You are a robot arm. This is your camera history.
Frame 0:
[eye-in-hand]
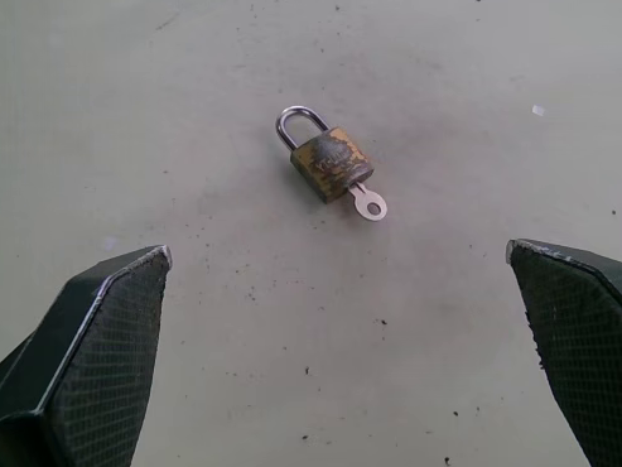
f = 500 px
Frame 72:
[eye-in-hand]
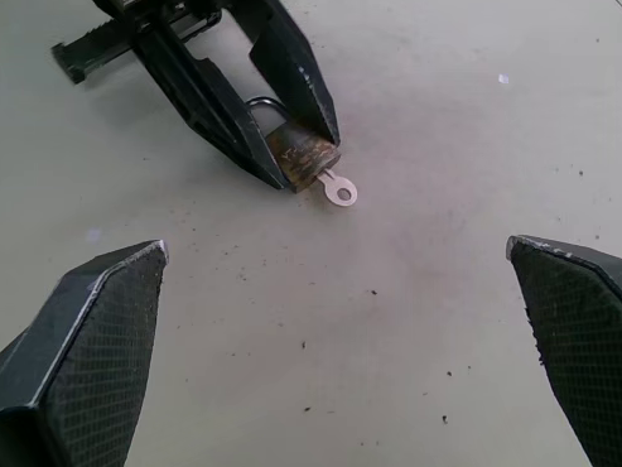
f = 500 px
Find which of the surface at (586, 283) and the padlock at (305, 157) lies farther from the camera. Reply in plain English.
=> Checking the surface at (586, 283) against the padlock at (305, 157), the farther from the camera turns out to be the padlock at (305, 157).
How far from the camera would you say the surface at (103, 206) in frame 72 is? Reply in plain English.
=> The surface at (103, 206) in frame 72 is at a depth of 0.176 m.
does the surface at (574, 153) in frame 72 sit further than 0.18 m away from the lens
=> yes
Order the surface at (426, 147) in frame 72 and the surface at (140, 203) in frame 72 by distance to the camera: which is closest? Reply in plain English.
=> Of the surface at (140, 203) in frame 72 and the surface at (426, 147) in frame 72, the one nearer the lens is the surface at (140, 203) in frame 72.
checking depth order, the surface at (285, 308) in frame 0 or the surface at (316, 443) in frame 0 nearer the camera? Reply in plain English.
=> When the surface at (285, 308) in frame 0 and the surface at (316, 443) in frame 0 are compared by distance to the camera, the closer is the surface at (316, 443) in frame 0.
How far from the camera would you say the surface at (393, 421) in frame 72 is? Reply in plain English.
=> Looking through the camera, the surface at (393, 421) in frame 72 is about 0.159 m away.
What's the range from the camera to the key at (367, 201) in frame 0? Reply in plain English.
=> The estimated depth of the key at (367, 201) in frame 0 from the camera is 0.186 m.
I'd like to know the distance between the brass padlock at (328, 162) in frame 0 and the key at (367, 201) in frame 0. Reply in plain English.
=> The vector from the brass padlock at (328, 162) in frame 0 to the key at (367, 201) in frame 0 has a length of 0.021 m.
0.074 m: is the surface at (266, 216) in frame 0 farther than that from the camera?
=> yes
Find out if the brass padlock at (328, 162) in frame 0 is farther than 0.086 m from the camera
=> yes
